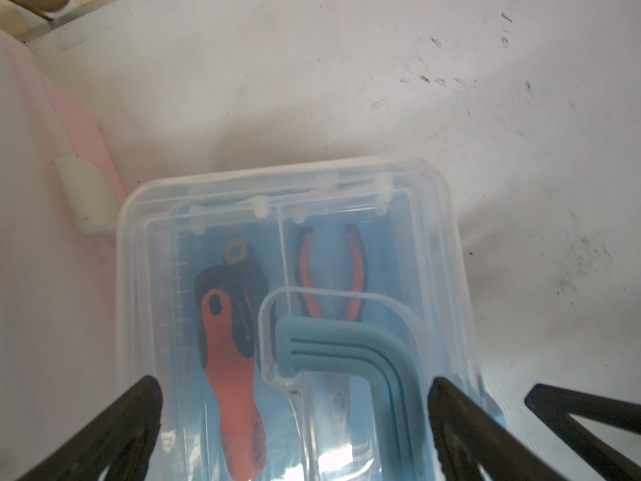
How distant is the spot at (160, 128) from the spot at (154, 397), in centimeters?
22.7 centimeters
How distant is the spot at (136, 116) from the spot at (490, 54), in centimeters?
33.4 centimeters
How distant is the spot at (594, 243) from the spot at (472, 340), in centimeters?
13.1 centimeters
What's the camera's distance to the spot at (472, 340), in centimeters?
23.0 centimeters
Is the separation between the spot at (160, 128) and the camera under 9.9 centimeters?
no
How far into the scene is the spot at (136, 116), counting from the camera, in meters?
0.234 meters
